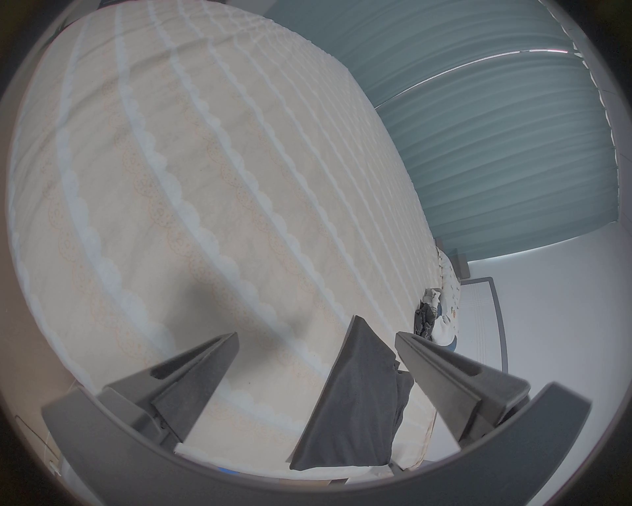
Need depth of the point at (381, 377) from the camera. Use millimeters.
248 millimeters
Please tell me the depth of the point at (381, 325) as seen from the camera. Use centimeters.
31.2 centimeters
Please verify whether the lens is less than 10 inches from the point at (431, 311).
no
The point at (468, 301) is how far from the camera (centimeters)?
107.6 centimeters
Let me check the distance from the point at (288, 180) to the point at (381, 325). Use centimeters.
30.9 centimeters
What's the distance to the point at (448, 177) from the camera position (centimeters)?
114.0 centimeters
